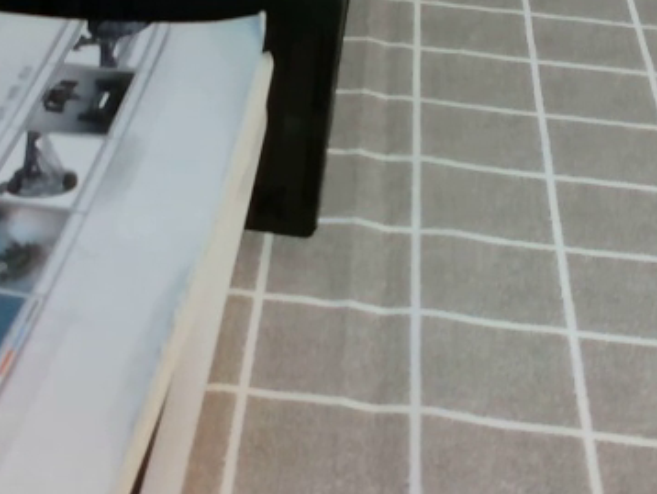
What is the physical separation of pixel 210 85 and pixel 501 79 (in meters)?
0.198

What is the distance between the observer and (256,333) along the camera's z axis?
328 millimetres

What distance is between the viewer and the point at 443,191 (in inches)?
15.30

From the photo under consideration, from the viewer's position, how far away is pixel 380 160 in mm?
398

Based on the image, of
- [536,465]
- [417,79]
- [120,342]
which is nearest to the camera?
[120,342]

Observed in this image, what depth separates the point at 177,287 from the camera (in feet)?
0.762

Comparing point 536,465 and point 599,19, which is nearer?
point 536,465

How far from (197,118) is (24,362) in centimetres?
8.0

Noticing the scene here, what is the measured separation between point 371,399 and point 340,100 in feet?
0.487

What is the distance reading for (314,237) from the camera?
363 millimetres

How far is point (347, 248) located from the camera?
14.18 inches

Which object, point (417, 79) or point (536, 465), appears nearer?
point (536, 465)

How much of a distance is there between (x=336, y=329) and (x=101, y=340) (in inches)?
4.80

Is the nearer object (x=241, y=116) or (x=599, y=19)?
(x=241, y=116)

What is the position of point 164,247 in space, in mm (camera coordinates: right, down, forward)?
(-36, 0, 240)

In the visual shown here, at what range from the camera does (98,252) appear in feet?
0.783

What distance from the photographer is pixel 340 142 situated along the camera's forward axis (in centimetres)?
40.4

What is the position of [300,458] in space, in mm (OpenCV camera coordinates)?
(-8, 56, 296)

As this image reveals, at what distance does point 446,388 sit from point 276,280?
2.52 inches

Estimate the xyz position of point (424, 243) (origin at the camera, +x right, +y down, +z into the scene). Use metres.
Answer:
(0.032, -0.001, 0.367)

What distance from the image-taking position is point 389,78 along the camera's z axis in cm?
43.9

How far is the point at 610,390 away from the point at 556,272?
5.0cm

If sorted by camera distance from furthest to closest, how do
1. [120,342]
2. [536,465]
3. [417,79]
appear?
[417,79] → [536,465] → [120,342]
